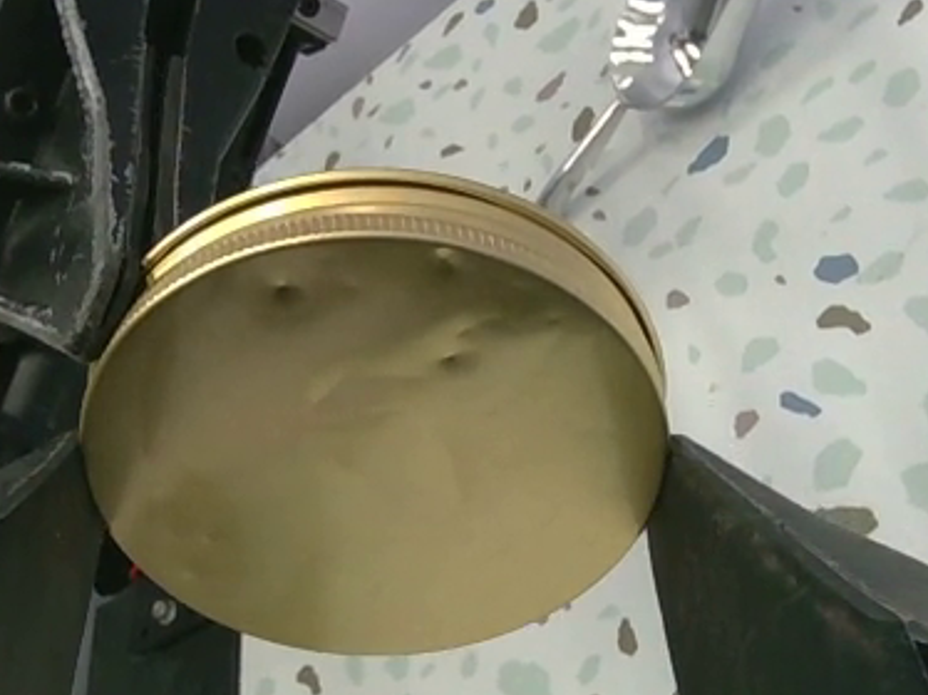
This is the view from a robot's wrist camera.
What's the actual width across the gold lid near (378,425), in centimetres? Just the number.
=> 7.5
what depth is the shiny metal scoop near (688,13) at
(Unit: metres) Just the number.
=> 0.404
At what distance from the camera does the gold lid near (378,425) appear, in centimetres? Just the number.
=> 12.6
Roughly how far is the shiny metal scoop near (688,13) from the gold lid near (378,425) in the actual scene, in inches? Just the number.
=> 13.4
